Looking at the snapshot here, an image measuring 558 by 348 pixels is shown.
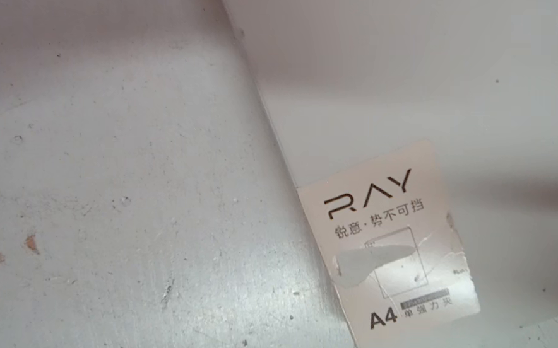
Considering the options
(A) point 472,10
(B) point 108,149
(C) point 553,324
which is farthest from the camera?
(C) point 553,324

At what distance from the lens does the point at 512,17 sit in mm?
157

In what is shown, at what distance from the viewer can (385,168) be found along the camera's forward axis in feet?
0.595

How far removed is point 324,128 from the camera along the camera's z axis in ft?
0.594

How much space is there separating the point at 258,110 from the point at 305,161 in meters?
0.031

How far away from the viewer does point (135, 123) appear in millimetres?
183

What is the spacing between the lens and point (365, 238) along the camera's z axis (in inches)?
7.63

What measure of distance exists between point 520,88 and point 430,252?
0.076m

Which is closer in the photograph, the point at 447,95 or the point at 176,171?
the point at 447,95

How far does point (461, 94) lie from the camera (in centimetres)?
16.7

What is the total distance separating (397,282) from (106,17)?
165mm

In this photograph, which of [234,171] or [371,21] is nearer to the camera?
[371,21]

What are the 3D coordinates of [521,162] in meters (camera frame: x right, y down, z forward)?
(0.103, -0.005, 0.171)

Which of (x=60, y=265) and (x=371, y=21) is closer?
(x=371, y=21)

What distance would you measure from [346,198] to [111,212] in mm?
102

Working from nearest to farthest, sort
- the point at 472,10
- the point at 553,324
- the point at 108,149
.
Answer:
the point at 472,10 → the point at 108,149 → the point at 553,324

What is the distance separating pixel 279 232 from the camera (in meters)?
0.208

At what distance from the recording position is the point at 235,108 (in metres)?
0.191

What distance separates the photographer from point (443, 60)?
165 millimetres

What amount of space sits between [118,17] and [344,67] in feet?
0.304

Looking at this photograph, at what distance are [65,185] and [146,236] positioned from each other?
0.038 meters

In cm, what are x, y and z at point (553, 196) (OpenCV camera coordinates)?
(11.8, 0.9, 17.3)

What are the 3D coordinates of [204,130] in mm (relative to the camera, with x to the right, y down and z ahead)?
(-32, -18, 190)
